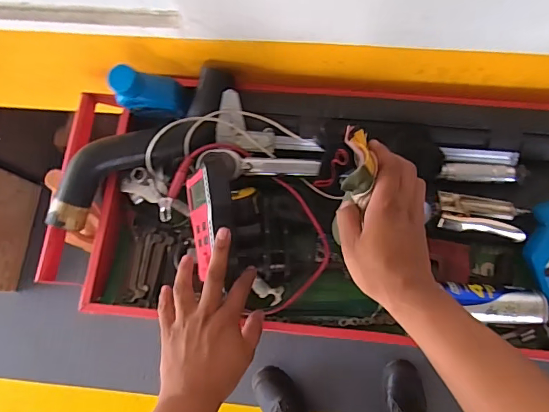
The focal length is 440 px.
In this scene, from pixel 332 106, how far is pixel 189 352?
13.79 inches

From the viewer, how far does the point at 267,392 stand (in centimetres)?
116.5

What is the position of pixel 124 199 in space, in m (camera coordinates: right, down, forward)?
(-0.215, -0.010, 0.647)

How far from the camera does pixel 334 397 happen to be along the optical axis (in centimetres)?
125.2

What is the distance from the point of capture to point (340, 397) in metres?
1.244

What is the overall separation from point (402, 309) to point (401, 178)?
12.7cm

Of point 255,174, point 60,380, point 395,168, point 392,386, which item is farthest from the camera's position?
point 60,380

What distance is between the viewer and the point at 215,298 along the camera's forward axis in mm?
482

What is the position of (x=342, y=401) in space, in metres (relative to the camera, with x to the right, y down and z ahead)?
(0.194, 0.561, 1.236)

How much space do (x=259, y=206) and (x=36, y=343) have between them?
46.66 inches

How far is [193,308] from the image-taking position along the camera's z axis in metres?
0.482

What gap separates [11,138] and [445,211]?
1.229 m

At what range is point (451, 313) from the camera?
1.177 feet

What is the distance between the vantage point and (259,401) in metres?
1.176

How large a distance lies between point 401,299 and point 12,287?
1332 millimetres

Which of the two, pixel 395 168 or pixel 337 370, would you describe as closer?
pixel 395 168

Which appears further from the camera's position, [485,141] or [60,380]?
[60,380]

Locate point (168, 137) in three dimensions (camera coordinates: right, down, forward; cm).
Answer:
(-14.9, -9.7, 63.1)

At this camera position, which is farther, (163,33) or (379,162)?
(163,33)

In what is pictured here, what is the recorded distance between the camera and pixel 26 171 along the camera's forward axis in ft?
4.373

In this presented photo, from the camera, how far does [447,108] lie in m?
0.560

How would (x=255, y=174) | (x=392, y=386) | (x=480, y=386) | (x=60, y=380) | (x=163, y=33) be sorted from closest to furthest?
(x=480, y=386) < (x=163, y=33) < (x=255, y=174) < (x=392, y=386) < (x=60, y=380)

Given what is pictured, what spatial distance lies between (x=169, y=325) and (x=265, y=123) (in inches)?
11.30
